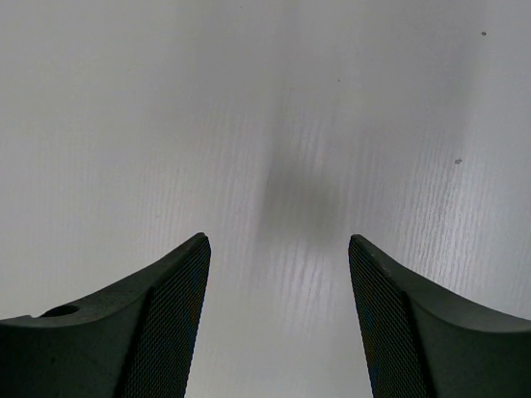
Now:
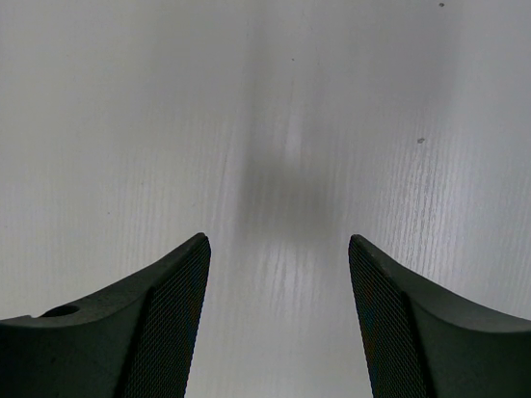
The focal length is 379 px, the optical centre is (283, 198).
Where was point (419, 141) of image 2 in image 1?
[457, 161]
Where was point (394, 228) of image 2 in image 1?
[429, 244]
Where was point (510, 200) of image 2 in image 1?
out of view
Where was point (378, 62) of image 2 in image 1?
[419, 85]
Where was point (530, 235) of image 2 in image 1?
out of view
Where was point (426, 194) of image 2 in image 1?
[461, 212]
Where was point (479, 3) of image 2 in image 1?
[520, 33]
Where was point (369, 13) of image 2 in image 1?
[413, 39]
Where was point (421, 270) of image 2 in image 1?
[453, 285]
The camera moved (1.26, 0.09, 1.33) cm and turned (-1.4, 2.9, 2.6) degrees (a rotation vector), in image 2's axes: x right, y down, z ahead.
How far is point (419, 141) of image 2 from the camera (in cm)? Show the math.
Match in image 1: (457, 161)
Lens distortion: small
Without the rotation = (457, 161) rotated by (1.4, -2.9, -2.6) degrees = (433, 145)
Disparity in x = 433 - 419 = 14 px
Pixels from centre = 433 - 283 = 150 px
Depth = (focal length * move right - pixels from centre * move ahead) / disparity = (379 * 1.26 - 150 * 1.33) / 14 = (477.54 - 199.5) / 14 = 278.04 / 14 = 19.9 cm
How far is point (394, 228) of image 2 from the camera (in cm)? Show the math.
Match in image 1: (429, 244)
Lens distortion: small
Without the rotation = (429, 244) rotated by (1.4, -2.9, -2.6) degrees = (409, 228)
Disparity in x = 409 - 394 = 15 px
Pixels from centre = 409 - 283 = 126 px
Depth = (focal length * move right - pixels from centre * move ahead) / disparity = (379 * 1.26 - 126 * 1.33) / 15 = (477.54 - 167.58) / 15 = 309.96 / 15 = 20.7 cm
